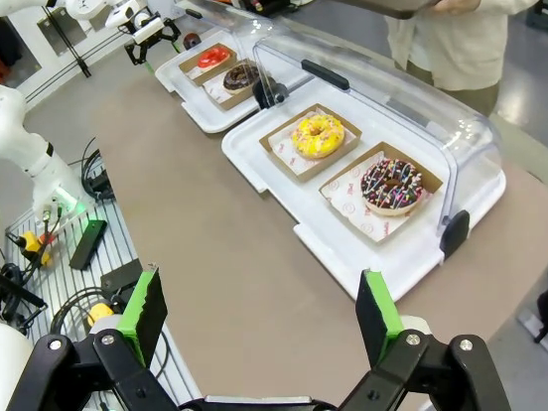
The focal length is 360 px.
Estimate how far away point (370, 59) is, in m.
0.479
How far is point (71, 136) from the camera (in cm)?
282.6
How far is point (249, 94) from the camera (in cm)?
79.8
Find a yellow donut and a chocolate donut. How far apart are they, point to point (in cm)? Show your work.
Yellow donut: at (319, 135), depth ~ 61.6 cm
Chocolate donut: at (392, 188), depth ~ 48.9 cm
Offset in the image plane ~ 12.2 cm
Depth offset = 61.6 - 48.9 = 12.7 cm
Distance = sqrt(offset in the image plane**2 + depth offset**2) = sqrt(12.2**2 + 12.7**2) = 17.6 cm
